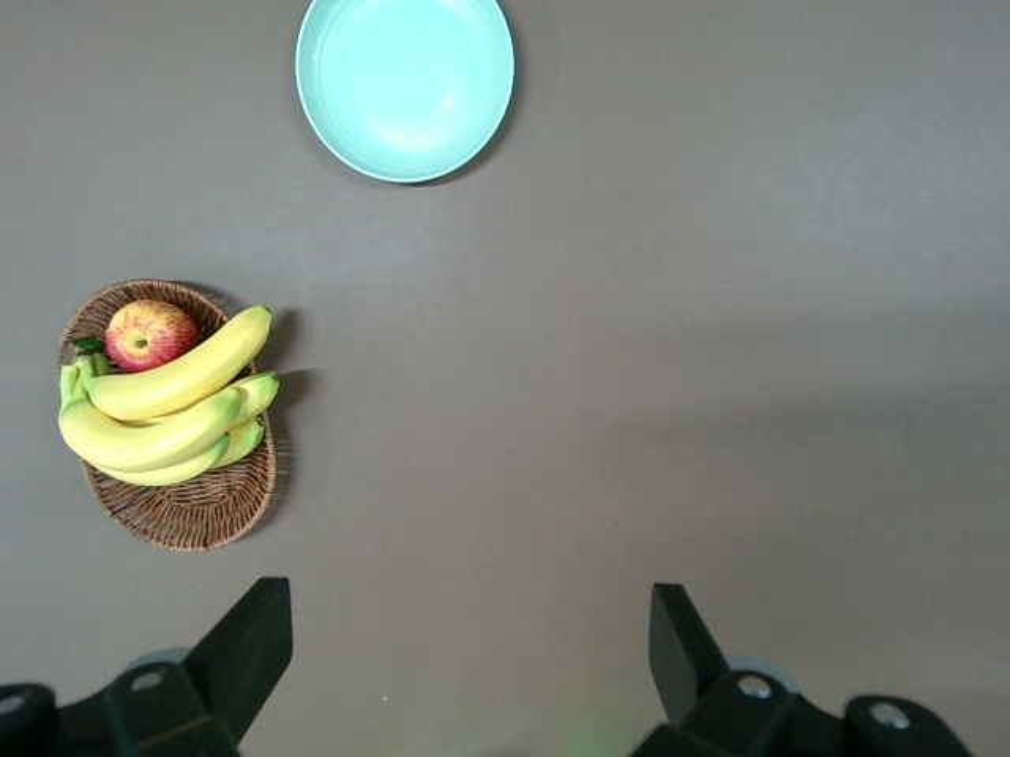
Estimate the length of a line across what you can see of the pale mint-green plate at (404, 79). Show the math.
Real size ≈ 19.3 cm
Opposite edges: (299, 91), (510, 91)
Size in pixels = 510 − 299 = 211 px
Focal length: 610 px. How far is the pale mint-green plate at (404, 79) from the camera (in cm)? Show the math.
Depth = focal length × real size ÷ size in pixels = 610 × 19.3 ÷ 211 = 55.8 cm
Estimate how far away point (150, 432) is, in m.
0.537
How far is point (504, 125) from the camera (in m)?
0.573
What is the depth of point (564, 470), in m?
0.631
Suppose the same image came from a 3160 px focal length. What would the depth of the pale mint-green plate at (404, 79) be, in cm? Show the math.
Depth = focal length × real size ÷ size in pixels = 3160 × 19.3 ÷ 211 = 289.0 cm
